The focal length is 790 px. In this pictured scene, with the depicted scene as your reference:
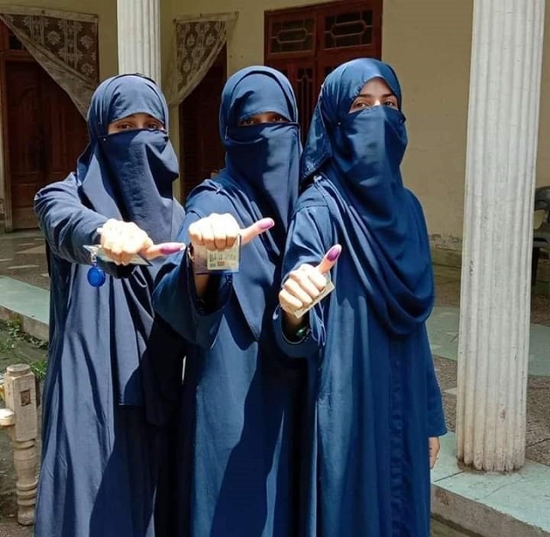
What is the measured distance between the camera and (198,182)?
9.40 m

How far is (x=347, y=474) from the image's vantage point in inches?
64.7

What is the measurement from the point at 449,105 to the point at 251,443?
17.6 ft

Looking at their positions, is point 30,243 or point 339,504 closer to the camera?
point 339,504

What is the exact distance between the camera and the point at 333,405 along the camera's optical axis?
1627 mm

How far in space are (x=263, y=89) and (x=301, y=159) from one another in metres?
0.18

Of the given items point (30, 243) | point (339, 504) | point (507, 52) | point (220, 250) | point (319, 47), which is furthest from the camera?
point (30, 243)

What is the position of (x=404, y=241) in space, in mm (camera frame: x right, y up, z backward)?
(279, 58, -1703)

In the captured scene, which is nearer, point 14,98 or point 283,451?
point 283,451

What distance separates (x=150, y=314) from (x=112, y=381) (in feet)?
0.56

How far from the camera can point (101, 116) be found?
6.01 feet

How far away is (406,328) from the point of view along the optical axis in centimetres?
170

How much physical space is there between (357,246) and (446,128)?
5193 millimetres

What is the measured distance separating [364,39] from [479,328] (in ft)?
15.8

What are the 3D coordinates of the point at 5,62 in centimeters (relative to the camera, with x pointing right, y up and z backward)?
(-317, 242, -928)

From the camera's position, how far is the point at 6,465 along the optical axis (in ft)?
11.7

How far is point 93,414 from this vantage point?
69.1 inches

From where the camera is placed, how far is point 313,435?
63.9 inches

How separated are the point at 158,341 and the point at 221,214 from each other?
37 cm

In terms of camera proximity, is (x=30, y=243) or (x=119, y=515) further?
(x=30, y=243)

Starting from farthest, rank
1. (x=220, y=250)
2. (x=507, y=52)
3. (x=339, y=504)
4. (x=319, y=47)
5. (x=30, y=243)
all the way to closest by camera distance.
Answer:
1. (x=30, y=243)
2. (x=319, y=47)
3. (x=507, y=52)
4. (x=339, y=504)
5. (x=220, y=250)

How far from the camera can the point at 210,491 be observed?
5.36 feet

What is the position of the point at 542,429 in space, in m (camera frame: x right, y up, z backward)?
(1.15, -0.69, -3.38)
